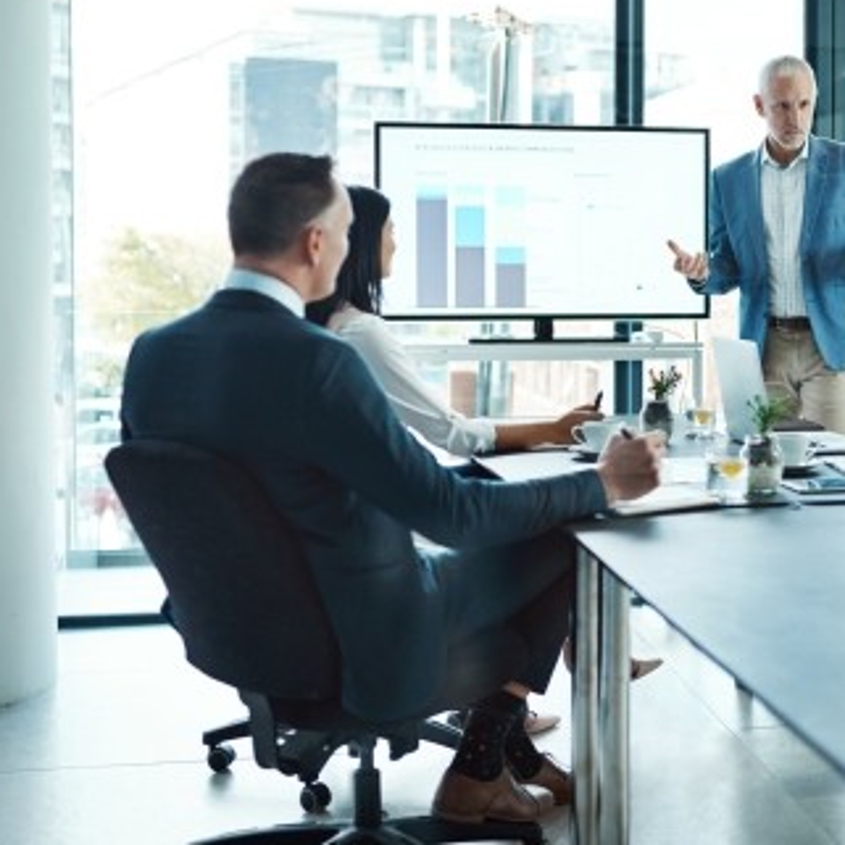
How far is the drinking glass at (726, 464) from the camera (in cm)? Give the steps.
Edge pixels: (727, 435), (725, 503)
Actual span ≈ 11.6 cm
Span in pixels = √((727 − 725)² + (503 − 435)²) = 68 px
Focal length ≈ 1510 px
Distance from the camera = focal length × actual span ÷ span in pixels = 1510 × 11.6 ÷ 68 = 257.6 cm
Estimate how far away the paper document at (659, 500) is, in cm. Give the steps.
Edge pixels: (609, 508), (722, 497)
Actual span ≈ 18.1 cm
Span in pixels = √((722 − 609)² + (508 − 497)²) = 114 px
Distance from the camera = focal length × actual span ÷ span in pixels = 1510 × 18.1 ÷ 114 = 239.7 cm
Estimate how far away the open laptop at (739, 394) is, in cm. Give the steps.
Edge pixels: (728, 338), (745, 440)
Actual span ≈ 22.3 cm
Span in pixels = √((745 − 728)² + (440 − 338)²) = 103 px
Distance from the camera = focal length × actual span ÷ span in pixels = 1510 × 22.3 ÷ 103 = 326.9 cm
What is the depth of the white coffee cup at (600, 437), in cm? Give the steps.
Edge pixels: (576, 431), (629, 431)
Actual span ≈ 10.3 cm
Span in pixels = 629 − 576 = 53 px
Distance from the camera = focal length × actual span ÷ span in pixels = 1510 × 10.3 ÷ 53 = 293.5 cm
